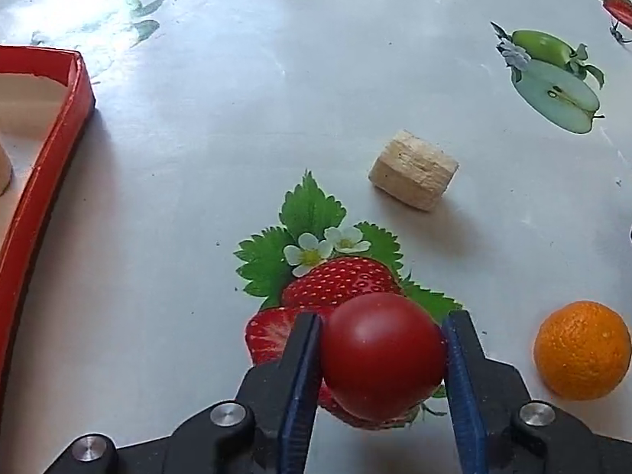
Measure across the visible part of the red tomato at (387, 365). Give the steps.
Real size: about 3.1 cm
Edges: (352, 299), (410, 408)
Apparent size = sqrt((410 - 352)^2 + (408 - 299)^2) = 123 px
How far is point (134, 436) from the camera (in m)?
0.115
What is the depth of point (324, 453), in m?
0.126
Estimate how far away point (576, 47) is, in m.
0.286
